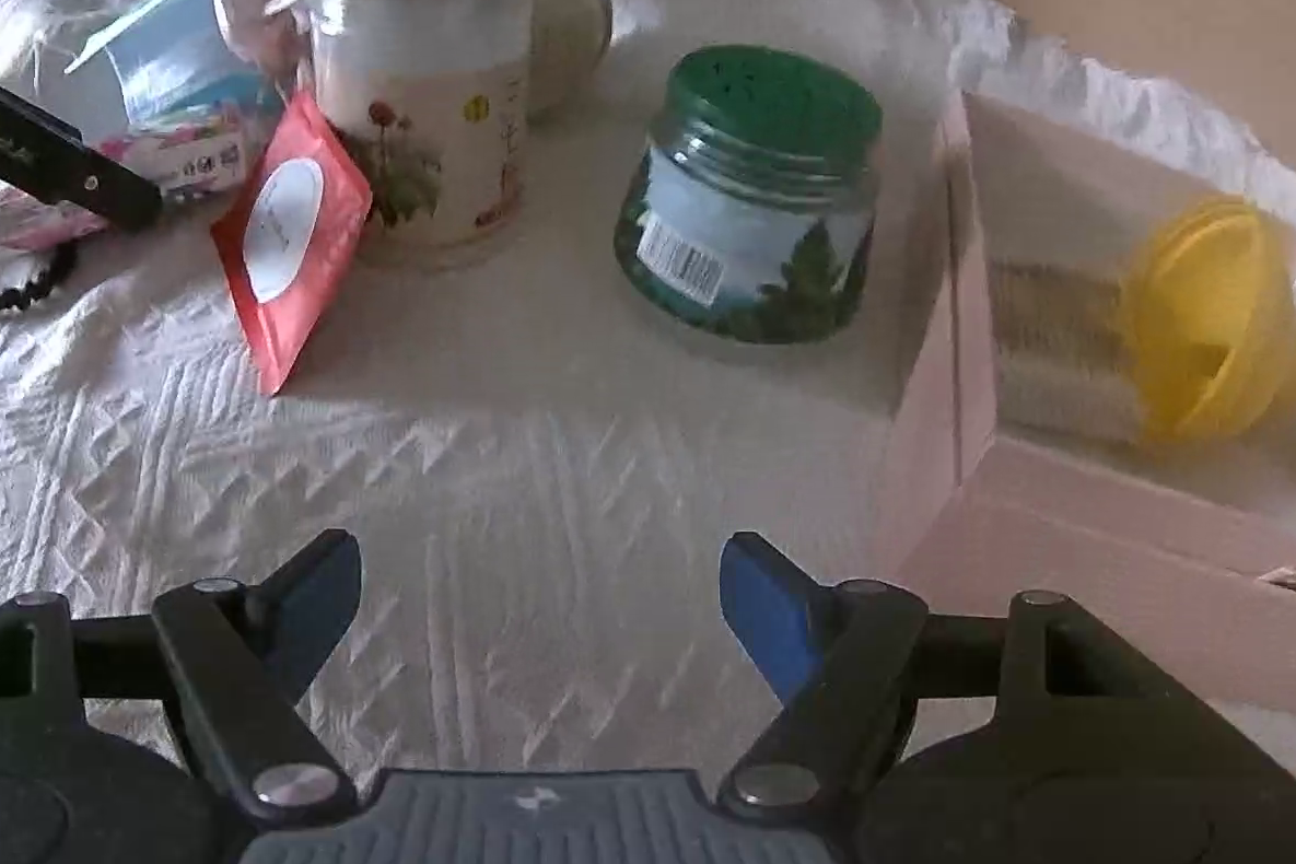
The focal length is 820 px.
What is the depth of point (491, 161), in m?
0.258
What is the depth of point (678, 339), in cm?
25.7
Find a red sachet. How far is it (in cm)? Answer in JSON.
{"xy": [296, 226], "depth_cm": 24.1}
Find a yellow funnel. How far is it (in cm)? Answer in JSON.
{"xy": [1216, 313], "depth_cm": 20.2}
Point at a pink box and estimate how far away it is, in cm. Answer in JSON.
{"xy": [1127, 522], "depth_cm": 14.1}
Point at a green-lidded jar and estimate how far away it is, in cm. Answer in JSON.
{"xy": [755, 202], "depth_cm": 21.3}
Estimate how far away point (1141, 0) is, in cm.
27.6
